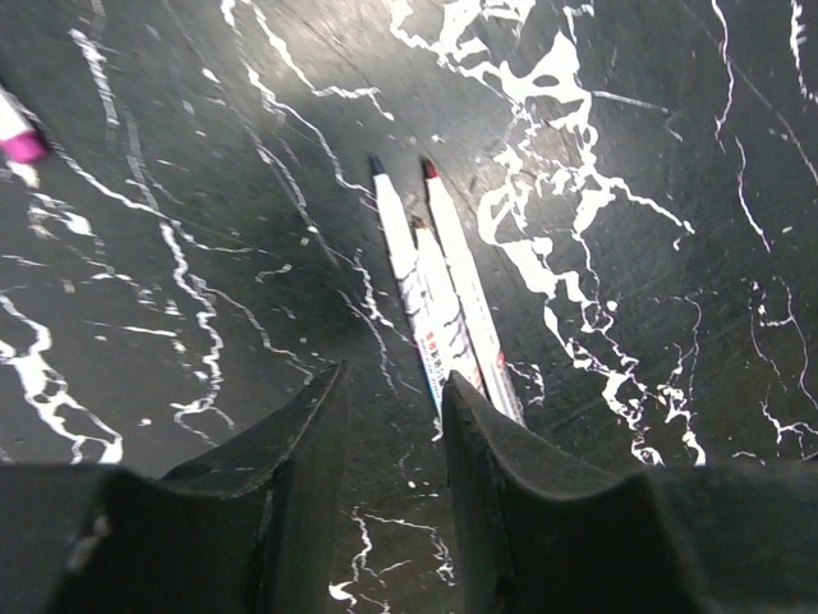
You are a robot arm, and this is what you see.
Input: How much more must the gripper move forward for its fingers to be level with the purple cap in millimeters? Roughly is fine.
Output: Roughly 55 millimeters ahead of the tips.
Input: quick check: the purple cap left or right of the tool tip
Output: Left!
